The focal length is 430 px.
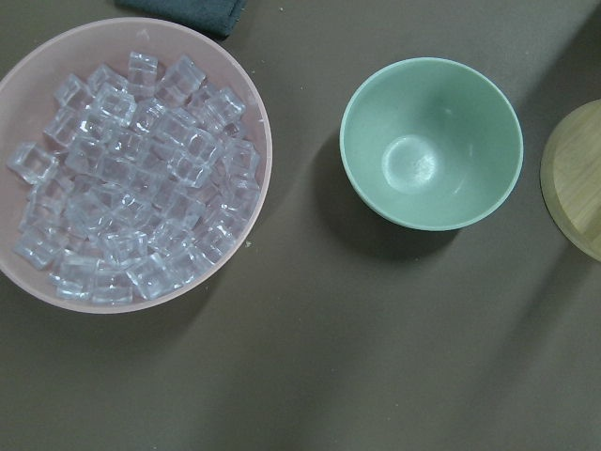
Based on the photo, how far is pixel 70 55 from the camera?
1.018 feet

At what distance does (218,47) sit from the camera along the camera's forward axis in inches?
11.81

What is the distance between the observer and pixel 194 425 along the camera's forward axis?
1.104ft

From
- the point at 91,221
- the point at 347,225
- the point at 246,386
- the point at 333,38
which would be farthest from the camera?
the point at 333,38

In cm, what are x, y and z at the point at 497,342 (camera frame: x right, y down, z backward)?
(15.6, 9.5, -34.7)

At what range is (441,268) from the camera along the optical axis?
0.359m

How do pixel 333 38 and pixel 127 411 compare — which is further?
pixel 333 38

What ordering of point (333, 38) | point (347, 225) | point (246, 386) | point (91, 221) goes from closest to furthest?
point (91, 221), point (246, 386), point (347, 225), point (333, 38)

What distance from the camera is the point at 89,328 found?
0.352 meters

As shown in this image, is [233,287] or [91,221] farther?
[233,287]

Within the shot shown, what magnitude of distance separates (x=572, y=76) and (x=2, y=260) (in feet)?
1.557

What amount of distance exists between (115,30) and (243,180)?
0.459ft

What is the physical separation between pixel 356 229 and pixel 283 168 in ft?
0.270

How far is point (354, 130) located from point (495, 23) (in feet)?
0.615

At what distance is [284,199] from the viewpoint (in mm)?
371

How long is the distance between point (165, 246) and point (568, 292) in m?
0.318

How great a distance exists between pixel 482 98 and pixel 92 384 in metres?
0.379

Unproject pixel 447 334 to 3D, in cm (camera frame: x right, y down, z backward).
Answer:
(11.7, 8.9, -34.8)

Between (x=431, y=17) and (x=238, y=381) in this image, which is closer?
(x=238, y=381)

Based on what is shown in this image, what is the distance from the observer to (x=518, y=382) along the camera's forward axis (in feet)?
1.116

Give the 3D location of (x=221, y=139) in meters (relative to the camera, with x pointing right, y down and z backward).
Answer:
(-0.061, -0.064, -0.328)

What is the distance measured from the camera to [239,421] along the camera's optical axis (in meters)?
0.337

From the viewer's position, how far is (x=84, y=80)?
328 millimetres
